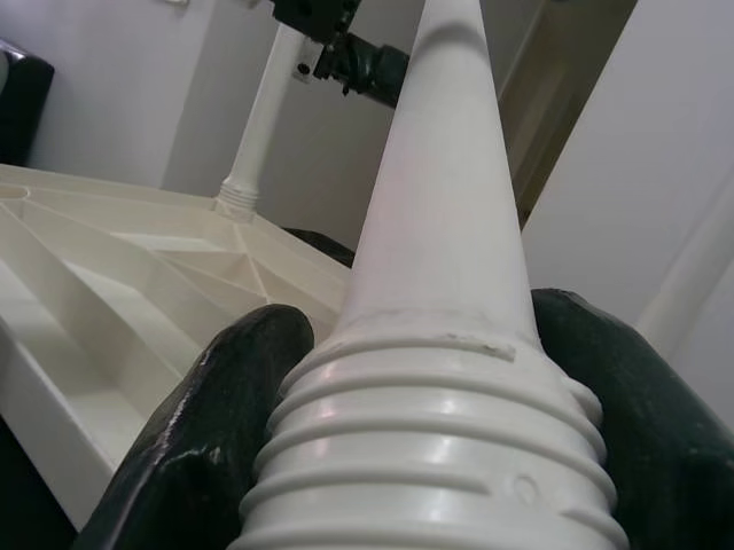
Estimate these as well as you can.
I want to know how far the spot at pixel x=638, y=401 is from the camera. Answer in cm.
I'd estimate 6 cm.
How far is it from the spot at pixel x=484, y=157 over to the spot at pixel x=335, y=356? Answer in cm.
Just about 5 cm.
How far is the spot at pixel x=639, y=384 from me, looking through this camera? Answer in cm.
The camera is 6 cm from the spot at pixel x=639, y=384.
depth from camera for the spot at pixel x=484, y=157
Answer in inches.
The camera is 4 in from the spot at pixel x=484, y=157.
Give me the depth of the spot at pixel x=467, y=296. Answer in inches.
The depth is 3 in.
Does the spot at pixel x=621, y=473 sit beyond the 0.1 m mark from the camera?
no
